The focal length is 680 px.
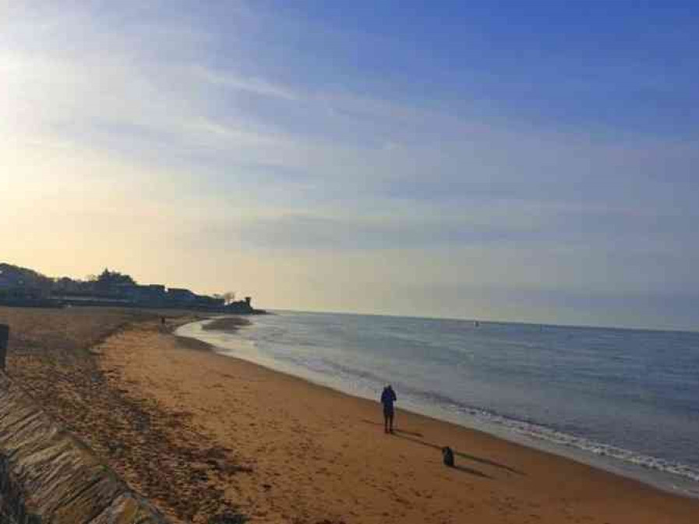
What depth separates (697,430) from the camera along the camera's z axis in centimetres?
2827

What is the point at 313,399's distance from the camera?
92.5 ft

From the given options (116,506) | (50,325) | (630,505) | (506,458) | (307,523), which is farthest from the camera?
(50,325)

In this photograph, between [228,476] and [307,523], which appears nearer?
[307,523]

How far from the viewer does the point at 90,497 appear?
4047 mm

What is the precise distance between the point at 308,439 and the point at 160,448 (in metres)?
5.76

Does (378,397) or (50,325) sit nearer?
(378,397)

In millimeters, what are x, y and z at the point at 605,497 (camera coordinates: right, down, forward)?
(6033, 5559, 15915)

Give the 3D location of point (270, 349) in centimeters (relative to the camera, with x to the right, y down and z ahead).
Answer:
(-673, 755, 5857)

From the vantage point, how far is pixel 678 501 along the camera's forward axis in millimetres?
15907

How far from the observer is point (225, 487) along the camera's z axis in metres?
12.2

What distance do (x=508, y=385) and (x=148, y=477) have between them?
32.1m

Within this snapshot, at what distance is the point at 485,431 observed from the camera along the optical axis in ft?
77.5

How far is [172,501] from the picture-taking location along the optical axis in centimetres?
1049

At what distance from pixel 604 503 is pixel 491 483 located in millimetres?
2543

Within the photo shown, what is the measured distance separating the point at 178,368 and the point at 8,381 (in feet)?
90.8

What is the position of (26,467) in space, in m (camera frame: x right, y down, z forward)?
(-2.30, 1.46, 4.90)

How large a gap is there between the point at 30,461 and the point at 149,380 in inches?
918

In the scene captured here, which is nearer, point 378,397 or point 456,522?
point 456,522

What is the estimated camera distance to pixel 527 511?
14.0 meters

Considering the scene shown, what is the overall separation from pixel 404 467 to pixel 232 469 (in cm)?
487

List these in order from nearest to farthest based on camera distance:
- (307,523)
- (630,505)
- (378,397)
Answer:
(307,523)
(630,505)
(378,397)

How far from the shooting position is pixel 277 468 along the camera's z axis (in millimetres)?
14788
